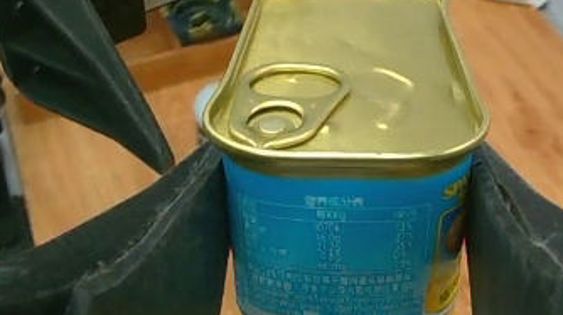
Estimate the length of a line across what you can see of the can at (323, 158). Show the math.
True size ≈ 4.6 cm
Opposite edges: (223, 158), (471, 158)
Size in the image = 471 − 223 = 248 px
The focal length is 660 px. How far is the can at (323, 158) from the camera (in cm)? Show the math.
Depth = focal length × true size / size in the image = 660 × 4.6 / 248 = 12.2 cm
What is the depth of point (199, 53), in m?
0.74
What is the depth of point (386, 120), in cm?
12.8
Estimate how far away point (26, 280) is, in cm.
7.2
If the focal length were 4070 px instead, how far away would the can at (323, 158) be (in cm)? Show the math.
Depth = focal length × true size / size in the image = 4070 × 4.6 / 248 = 75.5 cm
